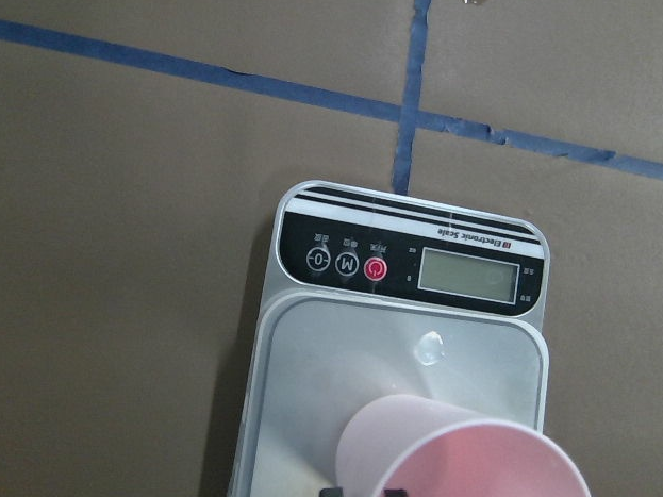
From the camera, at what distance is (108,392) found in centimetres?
24.1

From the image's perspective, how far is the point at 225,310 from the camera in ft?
0.831

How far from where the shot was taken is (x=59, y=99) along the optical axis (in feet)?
0.807

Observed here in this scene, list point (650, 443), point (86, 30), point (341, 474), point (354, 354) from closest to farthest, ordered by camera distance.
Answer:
point (341, 474) → point (354, 354) → point (86, 30) → point (650, 443)

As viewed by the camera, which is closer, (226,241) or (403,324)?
(403,324)

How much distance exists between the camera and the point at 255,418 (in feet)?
0.712

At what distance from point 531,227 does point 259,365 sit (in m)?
0.160

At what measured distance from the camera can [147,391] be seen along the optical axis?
244 millimetres

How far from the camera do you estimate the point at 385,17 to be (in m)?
0.281

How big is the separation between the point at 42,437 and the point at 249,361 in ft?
0.339

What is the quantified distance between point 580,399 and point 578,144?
0.497 ft

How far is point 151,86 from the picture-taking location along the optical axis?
25.5 cm

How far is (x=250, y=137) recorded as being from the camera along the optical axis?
0.262m

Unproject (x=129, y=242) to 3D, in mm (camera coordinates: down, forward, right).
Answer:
(-3, 247, -101)

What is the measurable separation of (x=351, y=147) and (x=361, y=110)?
2.2cm

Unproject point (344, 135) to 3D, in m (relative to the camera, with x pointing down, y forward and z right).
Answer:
(-0.062, 0.272, 0.007)

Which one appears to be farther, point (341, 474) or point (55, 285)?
point (55, 285)

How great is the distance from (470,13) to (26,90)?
0.801ft

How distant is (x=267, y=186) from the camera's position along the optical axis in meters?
0.262

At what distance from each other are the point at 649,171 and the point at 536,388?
0.164 metres

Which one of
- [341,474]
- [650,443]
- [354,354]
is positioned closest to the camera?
[341,474]

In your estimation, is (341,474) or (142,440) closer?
(341,474)

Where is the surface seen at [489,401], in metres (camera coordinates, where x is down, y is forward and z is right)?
(0.074, 0.239, 0.076)
